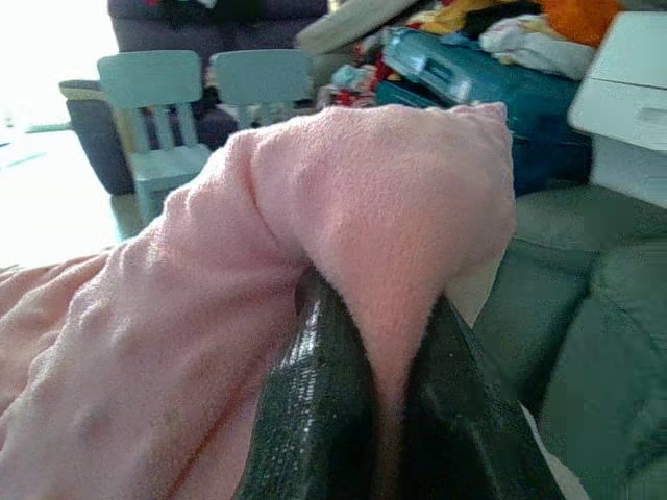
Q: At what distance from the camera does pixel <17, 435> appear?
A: Approx. 0.099 meters.
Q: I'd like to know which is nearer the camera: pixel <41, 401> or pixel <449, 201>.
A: Pixel <449, 201>.
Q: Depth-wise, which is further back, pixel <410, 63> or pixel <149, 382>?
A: Pixel <410, 63>.
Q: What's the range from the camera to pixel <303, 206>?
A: Approx. 0.082 meters.
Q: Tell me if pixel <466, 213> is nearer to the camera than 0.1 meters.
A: Yes.
